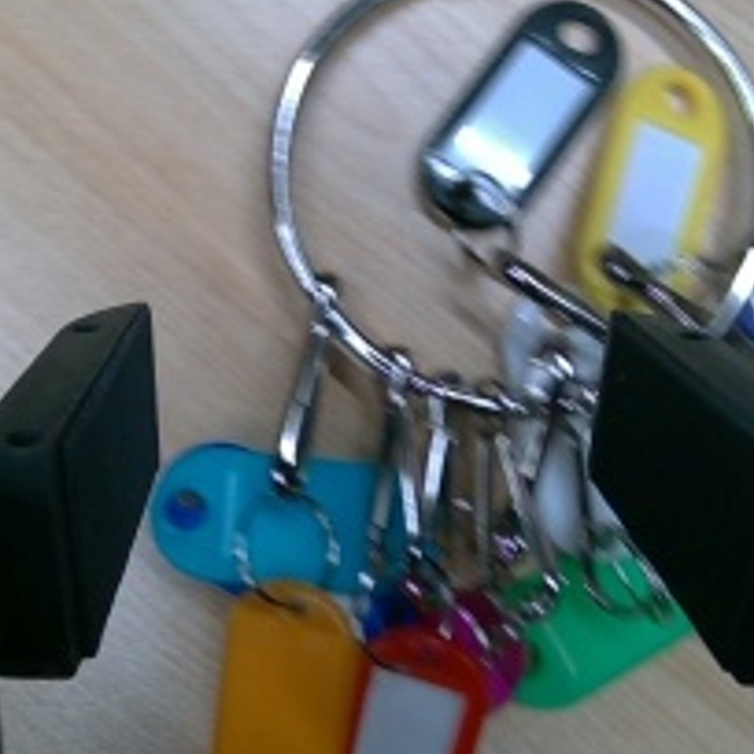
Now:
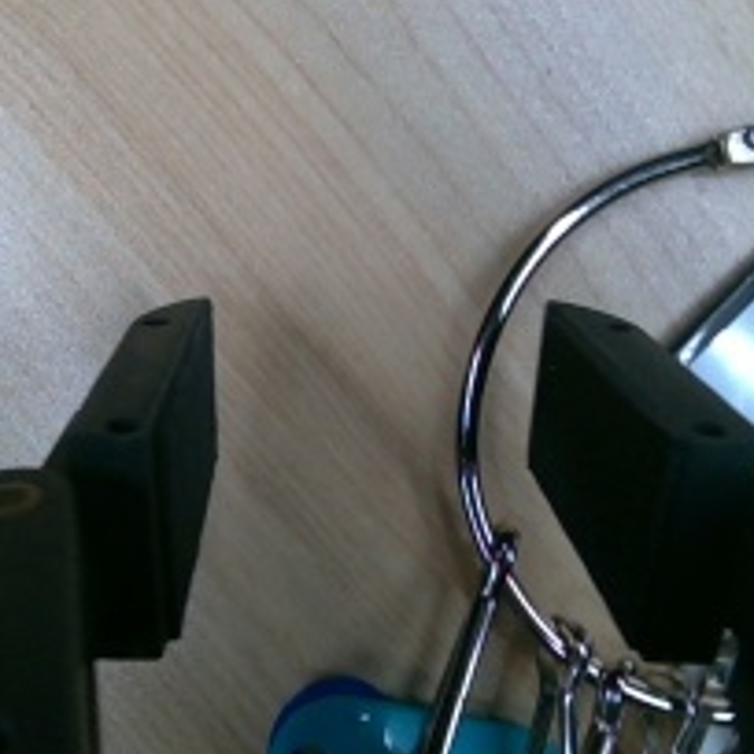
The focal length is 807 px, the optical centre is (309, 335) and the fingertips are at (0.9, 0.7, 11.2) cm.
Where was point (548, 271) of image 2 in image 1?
[334, 80]
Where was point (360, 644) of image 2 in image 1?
[227, 413]
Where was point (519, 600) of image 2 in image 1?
[347, 333]
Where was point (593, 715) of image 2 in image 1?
[422, 422]
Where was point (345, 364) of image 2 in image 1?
[181, 174]
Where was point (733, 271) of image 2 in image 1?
[484, 58]
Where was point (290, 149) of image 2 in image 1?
[111, 13]
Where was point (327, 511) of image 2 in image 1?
[182, 299]
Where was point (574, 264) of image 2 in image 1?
[356, 74]
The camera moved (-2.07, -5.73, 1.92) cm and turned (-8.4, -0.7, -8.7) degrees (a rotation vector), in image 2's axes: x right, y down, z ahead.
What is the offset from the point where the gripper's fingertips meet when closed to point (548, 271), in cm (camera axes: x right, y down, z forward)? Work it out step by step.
Match in image 1: (334, 80)
Lens distortion: small
Without the rotation = (334, 80) rotated by (8.4, 0.7, 8.7) degrees = (396, -49)
Disparity in y = -49 - 271 = -320 px
Pixels from centre = -49 - 335 = -384 px
Depth = (focal length * move down - pixels from centre * move ahead) / disparity = (807 * (-5.73) - (-384) * 1.92) / (-320) = (-4624.11 - (-737.28)) / (-320) = -3886.83 / (-320) = 12.1 cm
Right of the camera = (x - centre x) * depth / focal length = (548 - 309) * 12.1 / 807 = 3.6 cm
Down from the camera = (y - centre y) * depth / focal length = (271 - 335) * 12.1 / 807 = -1.0 cm
Offset = (right, down, depth) - fingertips = (3.6, -1.0, 12.1) - (0.9, 0.7, 11.2) = (2.7, -1.7, 0.9) cm
If I closed now, would that point be between the fingertips? maybe
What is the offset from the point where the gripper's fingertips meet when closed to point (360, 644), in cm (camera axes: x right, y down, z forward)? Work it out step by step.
Match in image 1: (227, 413)
Lens distortion: small
Without the rotation = (227, 413) rotated by (8.4, 0.7, 8.7) degrees = (235, 282)
Disparity in y = 282 - 644 = -362 px
Pixels from centre = 282 - 335 = -53 px
Depth = (focal length * move down - pixels from centre * move ahead) / disparity = (807 * (-5.73) - (-53) * 1.92) / (-362) = (-4624.11 - (-101.76)) / (-362) = -4522.35 / (-362) = 12.5 cm
Right of the camera = (x - centre x) * depth / focal length = (360 - 309) * 12.5 / 807 = 0.8 cm
Down from the camera = (y - centre y) * depth / focal length = (644 - 335) * 12.5 / 807 = 4.8 cm
Offset = (right, down, depth) - fingertips = (0.8, 4.8, 12.5) - (0.9, 0.7, 11.2) = (-0.1, 4.1, 1.3) cm
If I closed now, would that point be between the fingertips? no
